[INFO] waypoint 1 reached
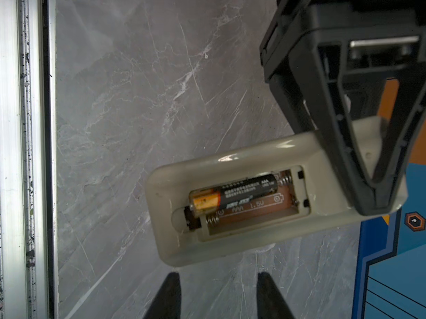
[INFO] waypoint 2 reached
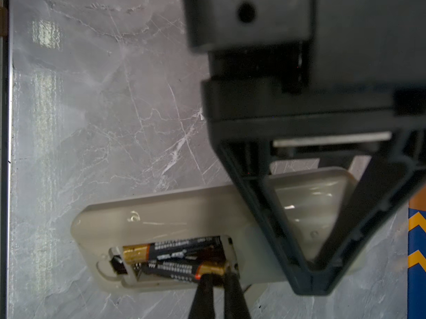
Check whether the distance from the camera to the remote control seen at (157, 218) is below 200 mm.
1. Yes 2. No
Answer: 1
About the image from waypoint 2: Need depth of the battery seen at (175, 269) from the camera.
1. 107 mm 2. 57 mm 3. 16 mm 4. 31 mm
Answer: 1
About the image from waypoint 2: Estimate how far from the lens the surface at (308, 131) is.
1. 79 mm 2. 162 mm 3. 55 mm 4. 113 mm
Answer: 3
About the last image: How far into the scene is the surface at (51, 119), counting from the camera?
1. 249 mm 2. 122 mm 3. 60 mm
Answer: 1
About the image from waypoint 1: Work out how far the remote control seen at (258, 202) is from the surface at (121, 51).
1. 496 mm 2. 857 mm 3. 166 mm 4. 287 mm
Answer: 4
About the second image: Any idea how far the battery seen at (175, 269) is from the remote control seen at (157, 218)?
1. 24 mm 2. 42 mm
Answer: 1
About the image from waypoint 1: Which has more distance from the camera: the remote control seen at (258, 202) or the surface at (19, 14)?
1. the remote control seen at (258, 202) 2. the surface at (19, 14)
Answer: 2
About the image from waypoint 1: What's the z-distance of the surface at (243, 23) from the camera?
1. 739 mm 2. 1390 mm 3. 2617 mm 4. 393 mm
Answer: 4
